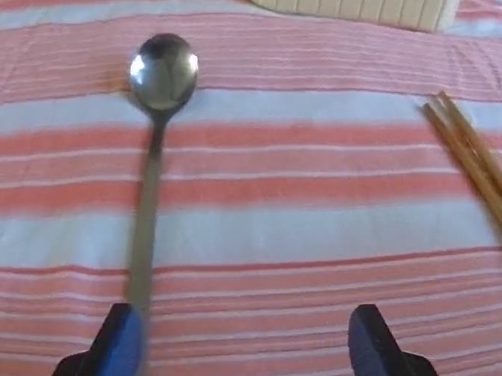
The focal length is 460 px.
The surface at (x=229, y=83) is 0 millimetres above the table.
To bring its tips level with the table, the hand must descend 26 millimetres.
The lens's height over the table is 149 millimetres.
